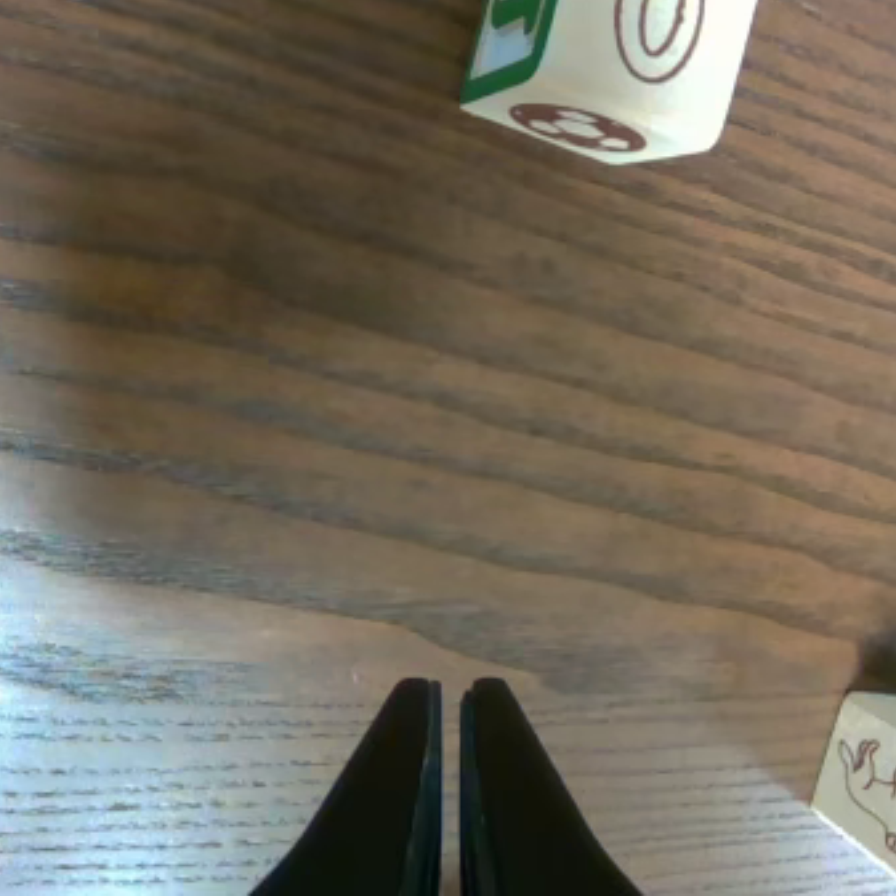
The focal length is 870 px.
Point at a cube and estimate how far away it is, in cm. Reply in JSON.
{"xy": [618, 14], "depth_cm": 11.6}
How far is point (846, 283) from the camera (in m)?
0.175
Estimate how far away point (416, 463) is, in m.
0.148
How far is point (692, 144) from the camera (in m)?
0.127
